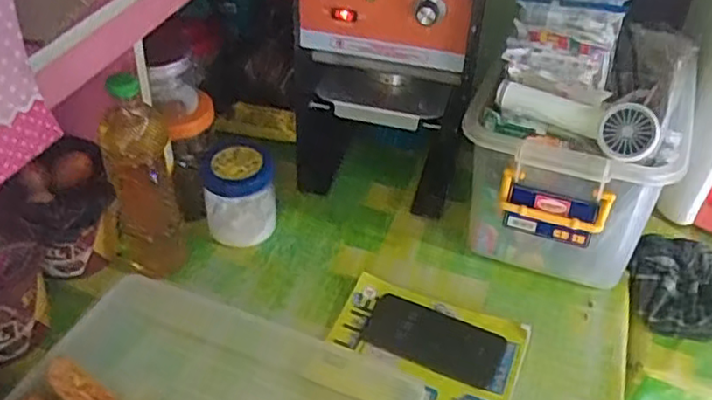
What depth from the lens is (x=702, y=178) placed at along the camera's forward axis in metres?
0.919

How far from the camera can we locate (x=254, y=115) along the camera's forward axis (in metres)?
1.033

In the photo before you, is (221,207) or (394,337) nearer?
(394,337)

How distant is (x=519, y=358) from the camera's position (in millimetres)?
737

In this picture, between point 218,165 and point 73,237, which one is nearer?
point 73,237

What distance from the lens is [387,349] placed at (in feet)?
2.453

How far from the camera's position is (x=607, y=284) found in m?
0.812

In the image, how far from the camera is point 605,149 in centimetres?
68.4

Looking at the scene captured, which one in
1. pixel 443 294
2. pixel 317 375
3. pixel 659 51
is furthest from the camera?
pixel 659 51

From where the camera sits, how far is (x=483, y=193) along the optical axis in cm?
78.9

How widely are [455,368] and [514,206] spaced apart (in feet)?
0.634

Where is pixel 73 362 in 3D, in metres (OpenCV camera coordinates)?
(-0.287, 0.166, 0.674)

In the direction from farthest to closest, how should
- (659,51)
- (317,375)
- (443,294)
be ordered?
(659,51), (443,294), (317,375)

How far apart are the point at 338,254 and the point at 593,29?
0.438 metres

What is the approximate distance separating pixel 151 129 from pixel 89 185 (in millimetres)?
101

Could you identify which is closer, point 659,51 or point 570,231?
point 570,231

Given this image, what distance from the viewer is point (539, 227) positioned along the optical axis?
78.4 centimetres

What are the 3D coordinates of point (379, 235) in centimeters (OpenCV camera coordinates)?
(3.1, 4.8, 89.0)

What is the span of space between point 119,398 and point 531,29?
65.2 cm

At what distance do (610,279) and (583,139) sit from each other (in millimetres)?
206

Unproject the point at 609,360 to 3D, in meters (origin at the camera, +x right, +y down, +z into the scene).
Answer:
(0.283, 0.180, 0.741)

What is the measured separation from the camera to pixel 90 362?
0.691 meters

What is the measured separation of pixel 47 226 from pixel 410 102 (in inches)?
18.15
